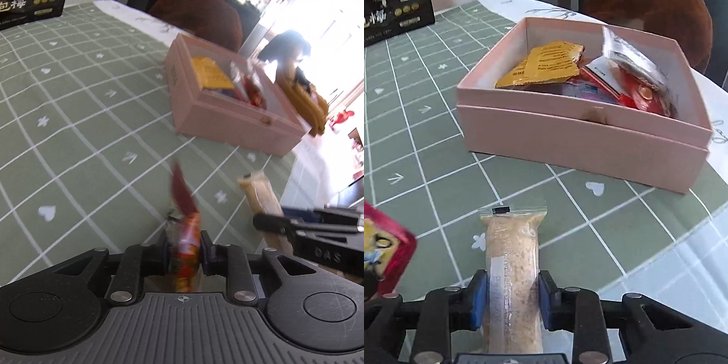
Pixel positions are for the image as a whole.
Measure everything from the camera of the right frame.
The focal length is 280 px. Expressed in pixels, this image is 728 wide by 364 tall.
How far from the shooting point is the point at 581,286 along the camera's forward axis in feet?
0.575

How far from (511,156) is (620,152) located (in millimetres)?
95

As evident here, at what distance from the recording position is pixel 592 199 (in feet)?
0.722

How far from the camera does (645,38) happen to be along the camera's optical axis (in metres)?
0.306

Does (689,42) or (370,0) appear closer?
(370,0)

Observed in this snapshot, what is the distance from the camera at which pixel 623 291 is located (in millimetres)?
173

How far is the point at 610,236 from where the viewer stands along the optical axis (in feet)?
0.655

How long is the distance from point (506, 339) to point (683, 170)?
7.01 inches

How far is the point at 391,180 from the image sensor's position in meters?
0.232

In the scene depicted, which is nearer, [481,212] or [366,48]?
[481,212]

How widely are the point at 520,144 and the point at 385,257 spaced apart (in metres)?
0.137

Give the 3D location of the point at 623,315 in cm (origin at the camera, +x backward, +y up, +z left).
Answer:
(-8.3, -4.3, -2.7)

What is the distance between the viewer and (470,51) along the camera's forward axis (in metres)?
0.407

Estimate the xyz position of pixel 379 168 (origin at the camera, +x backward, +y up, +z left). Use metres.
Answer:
(-0.243, 0.017, 0.164)

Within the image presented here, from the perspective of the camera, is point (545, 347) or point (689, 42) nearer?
point (545, 347)

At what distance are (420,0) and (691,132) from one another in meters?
0.619

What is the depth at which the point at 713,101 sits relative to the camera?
0.314 metres
